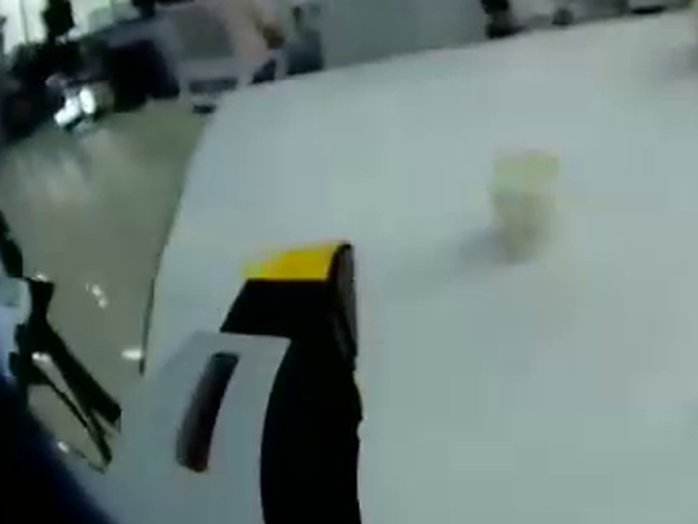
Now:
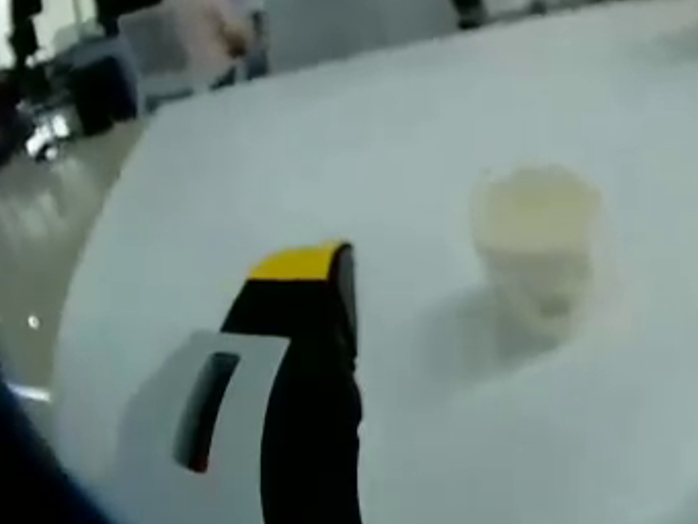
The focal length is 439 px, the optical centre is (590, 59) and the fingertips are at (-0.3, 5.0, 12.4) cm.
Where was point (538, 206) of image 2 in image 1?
[529, 176]
